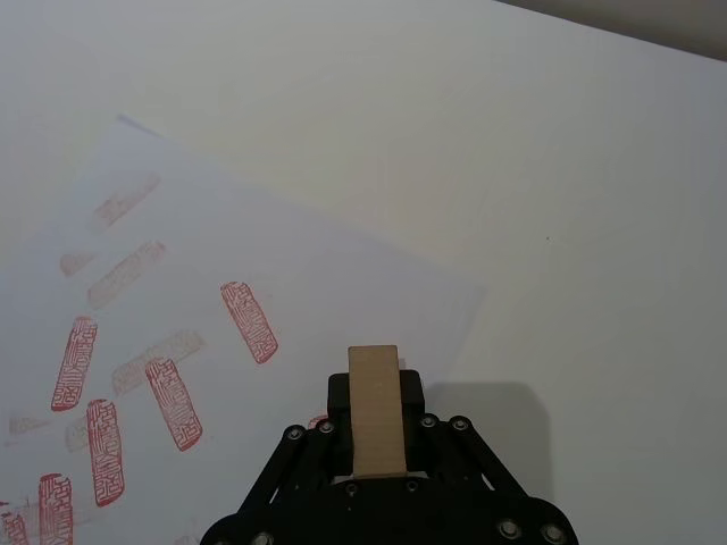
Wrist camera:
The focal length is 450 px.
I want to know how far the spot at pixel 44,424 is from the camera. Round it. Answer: approx. 0.18 meters
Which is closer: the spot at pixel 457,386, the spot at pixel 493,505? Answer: the spot at pixel 493,505
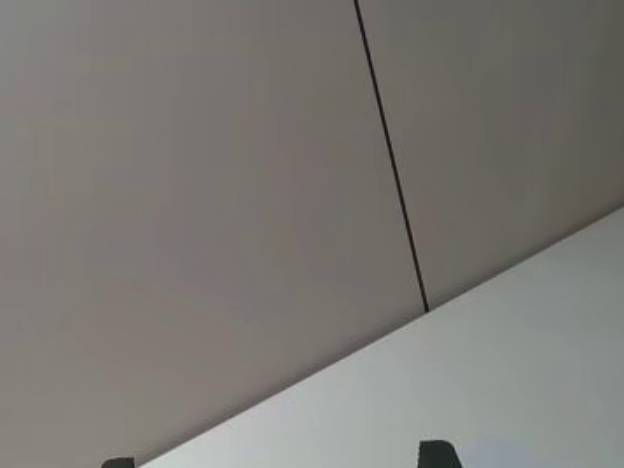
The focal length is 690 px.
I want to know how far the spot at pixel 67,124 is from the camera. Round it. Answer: approx. 0.47 meters
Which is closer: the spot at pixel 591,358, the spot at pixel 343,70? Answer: the spot at pixel 591,358
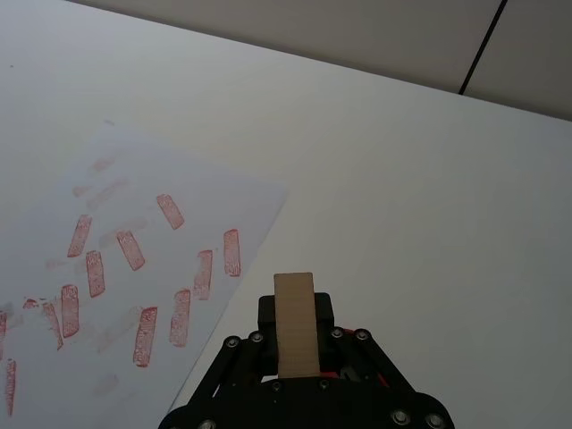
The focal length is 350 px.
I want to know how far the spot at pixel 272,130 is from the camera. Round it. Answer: approx. 0.35 meters
